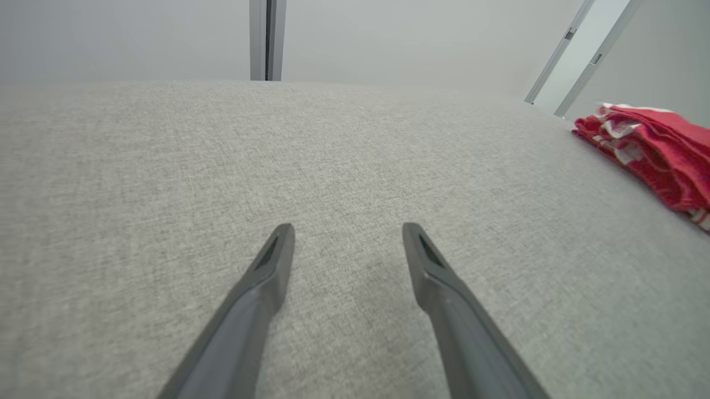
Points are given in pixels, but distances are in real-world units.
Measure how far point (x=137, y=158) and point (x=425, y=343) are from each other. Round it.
Roughly 15 centimetres.
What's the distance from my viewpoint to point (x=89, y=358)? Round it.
Roughly 7 centimetres.
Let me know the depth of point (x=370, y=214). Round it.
Roughly 14 centimetres.
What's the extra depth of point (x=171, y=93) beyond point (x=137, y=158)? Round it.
Roughly 5 centimetres.
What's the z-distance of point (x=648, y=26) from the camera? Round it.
Roughly 80 centimetres.
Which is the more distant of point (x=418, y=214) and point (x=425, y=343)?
Point (x=418, y=214).
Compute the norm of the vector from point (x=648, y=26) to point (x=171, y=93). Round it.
Roughly 134 centimetres.
